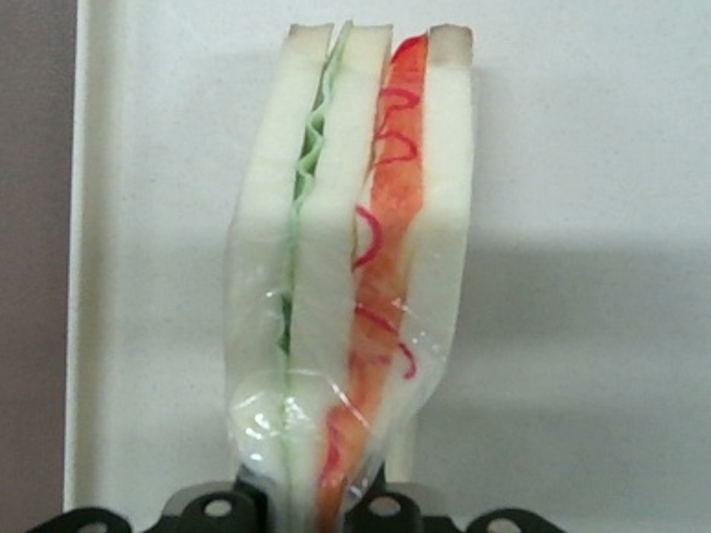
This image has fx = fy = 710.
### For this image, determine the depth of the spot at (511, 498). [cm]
23.2 centimetres

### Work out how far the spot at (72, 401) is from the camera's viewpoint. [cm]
22.0 centimetres

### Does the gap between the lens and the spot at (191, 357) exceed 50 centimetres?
no

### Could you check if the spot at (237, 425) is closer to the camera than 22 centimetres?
yes

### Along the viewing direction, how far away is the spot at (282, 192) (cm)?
13.8 centimetres

